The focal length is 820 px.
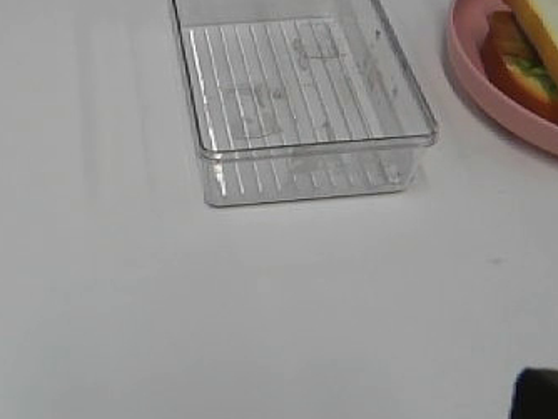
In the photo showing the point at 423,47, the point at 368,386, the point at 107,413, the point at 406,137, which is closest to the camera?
the point at 107,413

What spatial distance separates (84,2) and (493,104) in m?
0.29

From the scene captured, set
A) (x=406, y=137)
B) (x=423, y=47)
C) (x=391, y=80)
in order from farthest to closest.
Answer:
(x=423, y=47) > (x=391, y=80) > (x=406, y=137)

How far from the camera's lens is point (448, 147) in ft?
1.75

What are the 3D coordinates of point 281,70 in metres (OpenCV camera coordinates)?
(0.001, -0.095, 0.568)

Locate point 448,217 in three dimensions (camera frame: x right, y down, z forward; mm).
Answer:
(96, 5, 492)

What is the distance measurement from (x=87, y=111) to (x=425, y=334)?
0.823 ft

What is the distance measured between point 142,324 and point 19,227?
0.10 meters

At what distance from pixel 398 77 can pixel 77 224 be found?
210mm

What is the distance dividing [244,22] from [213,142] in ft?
0.42

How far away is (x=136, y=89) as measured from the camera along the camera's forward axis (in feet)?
1.77

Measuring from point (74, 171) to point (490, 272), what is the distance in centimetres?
24.4

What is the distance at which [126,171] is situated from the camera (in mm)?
491

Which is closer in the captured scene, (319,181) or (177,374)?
(177,374)

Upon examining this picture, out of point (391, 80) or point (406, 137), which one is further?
point (391, 80)

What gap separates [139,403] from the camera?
0.39 m

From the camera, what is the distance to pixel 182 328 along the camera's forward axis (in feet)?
1.38

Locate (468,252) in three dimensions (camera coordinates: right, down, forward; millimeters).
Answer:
(104, 24, 476)

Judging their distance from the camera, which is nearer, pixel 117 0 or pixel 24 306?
pixel 24 306

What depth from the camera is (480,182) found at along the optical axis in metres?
0.51

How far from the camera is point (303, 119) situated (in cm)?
53.7

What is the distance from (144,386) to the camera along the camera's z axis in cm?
39.6

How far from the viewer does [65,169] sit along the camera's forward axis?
48.7cm
